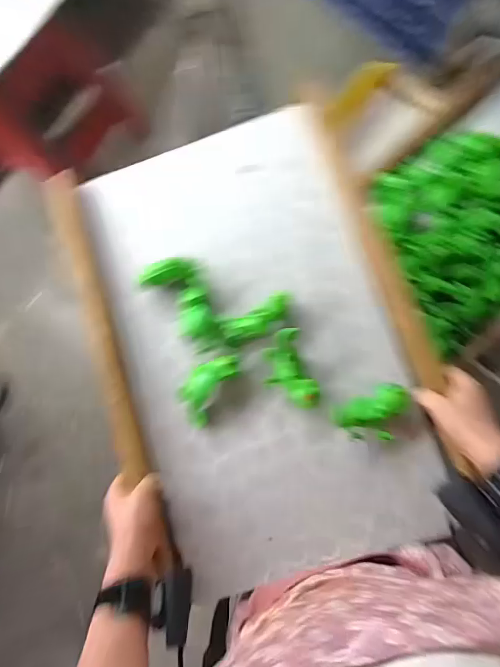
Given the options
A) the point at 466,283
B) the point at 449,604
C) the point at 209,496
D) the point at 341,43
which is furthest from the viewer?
the point at 341,43

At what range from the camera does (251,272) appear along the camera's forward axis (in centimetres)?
58.4

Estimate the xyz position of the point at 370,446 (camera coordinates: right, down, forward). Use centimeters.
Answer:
(15.1, 14.2, 50.5)

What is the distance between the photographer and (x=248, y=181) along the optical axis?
0.575 m

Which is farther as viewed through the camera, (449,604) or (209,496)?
(209,496)

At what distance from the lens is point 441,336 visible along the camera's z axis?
749 mm

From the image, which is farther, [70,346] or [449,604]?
[70,346]

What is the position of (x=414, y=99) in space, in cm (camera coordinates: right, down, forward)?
(36.3, -51.7, 88.9)

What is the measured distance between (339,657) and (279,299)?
36.5 cm

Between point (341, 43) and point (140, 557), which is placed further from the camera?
point (341, 43)

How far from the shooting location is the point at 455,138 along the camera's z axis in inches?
31.33

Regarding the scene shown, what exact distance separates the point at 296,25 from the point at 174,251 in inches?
41.03

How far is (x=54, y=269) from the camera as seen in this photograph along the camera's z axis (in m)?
1.342

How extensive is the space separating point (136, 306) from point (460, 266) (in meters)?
0.587

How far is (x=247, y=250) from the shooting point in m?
0.583

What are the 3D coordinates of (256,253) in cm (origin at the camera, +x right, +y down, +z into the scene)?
(1.0, -11.6, 58.3)

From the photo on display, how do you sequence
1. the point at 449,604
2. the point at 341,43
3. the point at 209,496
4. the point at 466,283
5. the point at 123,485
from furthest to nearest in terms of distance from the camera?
the point at 341,43
the point at 466,283
the point at 209,496
the point at 123,485
the point at 449,604

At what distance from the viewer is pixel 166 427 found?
0.537 m

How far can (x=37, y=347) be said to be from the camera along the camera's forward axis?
1328mm

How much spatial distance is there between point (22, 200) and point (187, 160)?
97.9 cm

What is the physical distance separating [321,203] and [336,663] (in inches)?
20.27

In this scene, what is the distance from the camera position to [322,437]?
0.515 m

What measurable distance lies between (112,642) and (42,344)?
114.9 cm
